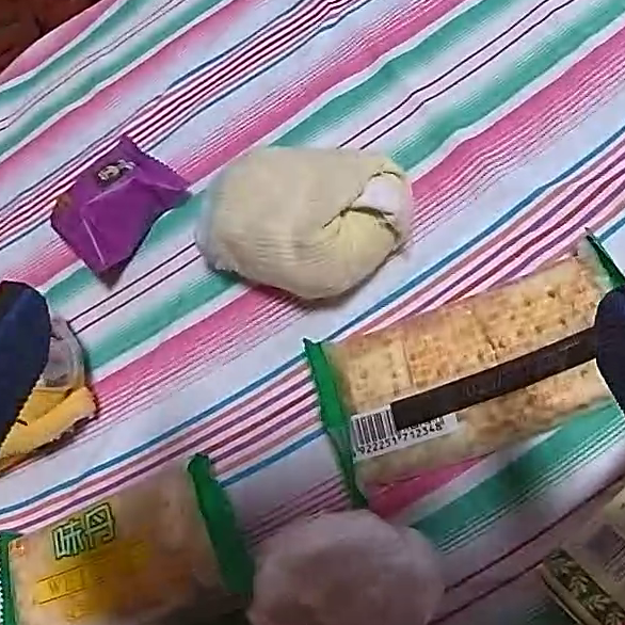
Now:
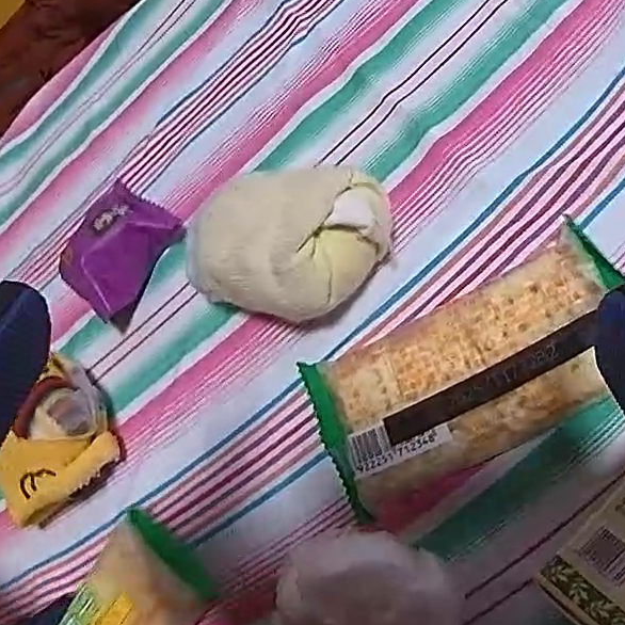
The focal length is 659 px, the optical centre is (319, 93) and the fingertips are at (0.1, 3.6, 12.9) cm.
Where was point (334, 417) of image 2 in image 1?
[336, 396]
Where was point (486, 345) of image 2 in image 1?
[501, 341]
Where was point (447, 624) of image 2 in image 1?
[430, 608]
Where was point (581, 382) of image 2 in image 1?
[589, 387]
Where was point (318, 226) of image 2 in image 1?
[345, 207]
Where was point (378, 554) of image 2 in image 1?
[367, 536]
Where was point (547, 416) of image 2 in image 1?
[553, 416]
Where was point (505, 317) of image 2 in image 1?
[521, 317]
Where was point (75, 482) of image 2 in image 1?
[45, 435]
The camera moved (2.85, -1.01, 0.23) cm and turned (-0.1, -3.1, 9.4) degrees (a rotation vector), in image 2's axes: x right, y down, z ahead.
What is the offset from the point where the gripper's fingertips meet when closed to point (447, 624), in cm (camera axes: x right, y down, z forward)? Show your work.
In image 1: (430, 608)
Lens distortion: too large to triangulate
Depth by eye ≈ 13.5 cm
Right of the camera ≈ 3.5 cm
Down from the camera ≈ 14.7 cm
Offset = (right, down, depth) − fingertips = (3.5, 14.7, 13.5) − (0.1, 3.6, 12.9) = (3.4, 11.1, 0.6) cm
Would closing now pinch that exact spot? no
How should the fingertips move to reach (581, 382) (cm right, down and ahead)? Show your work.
In image 1: (589, 387)
Lens distortion: too large to triangulate
Depth by eye ≈ 16.4 cm
Right of the camera ≈ 7.5 cm
Down from the camera ≈ 8.2 cm
Offset = (right, down, depth) − fingertips = (7.5, 8.2, 16.4) − (0.1, 3.6, 12.9) = (7.4, 4.6, 3.5) cm
Would closing now pinch that exact spot? no
